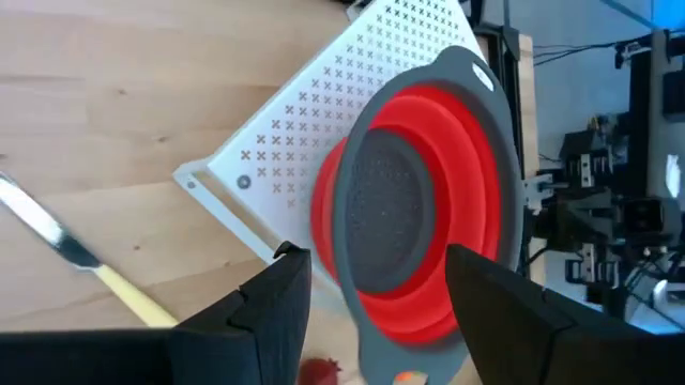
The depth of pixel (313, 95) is 26.3 centimetres.
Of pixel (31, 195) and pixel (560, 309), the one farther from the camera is pixel (31, 195).
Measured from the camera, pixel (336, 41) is 27.4 centimetres away.
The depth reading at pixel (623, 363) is 4.5 centimetres.
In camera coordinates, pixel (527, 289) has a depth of 7.4 centimetres.
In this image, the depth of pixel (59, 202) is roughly 27.7 centimetres.
